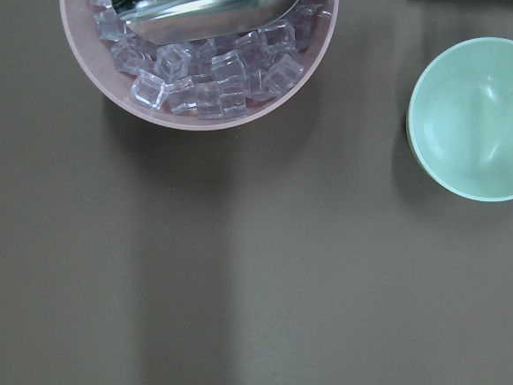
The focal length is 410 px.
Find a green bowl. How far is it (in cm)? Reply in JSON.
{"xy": [486, 119], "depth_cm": 38.7}
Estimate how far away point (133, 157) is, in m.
0.389
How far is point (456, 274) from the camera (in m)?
0.392
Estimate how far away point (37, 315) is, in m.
0.385
